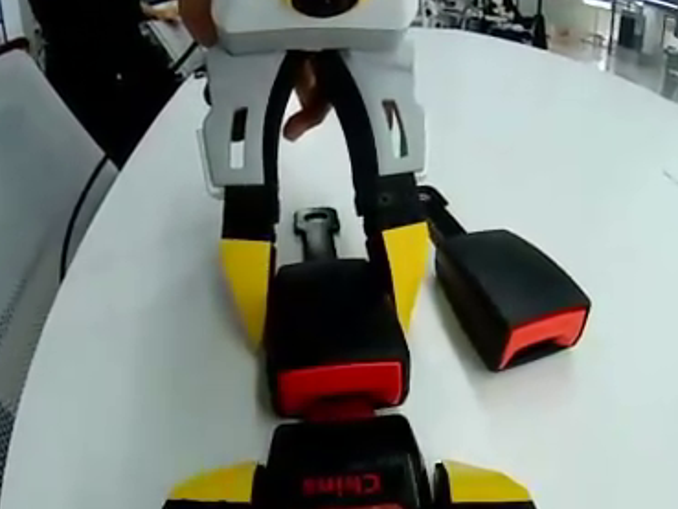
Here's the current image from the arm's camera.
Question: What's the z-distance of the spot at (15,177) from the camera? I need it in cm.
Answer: It's roughly 24.1 cm from the lens.

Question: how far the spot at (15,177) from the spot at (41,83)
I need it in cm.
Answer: Around 12.1 cm, point to point.

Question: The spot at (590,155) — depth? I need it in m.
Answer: That's 0.369 m.

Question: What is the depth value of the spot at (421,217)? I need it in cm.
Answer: 17.2 cm from the camera.

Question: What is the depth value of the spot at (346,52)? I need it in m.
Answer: It's roughly 0.149 m from the lens.

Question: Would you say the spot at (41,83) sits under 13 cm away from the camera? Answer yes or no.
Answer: No

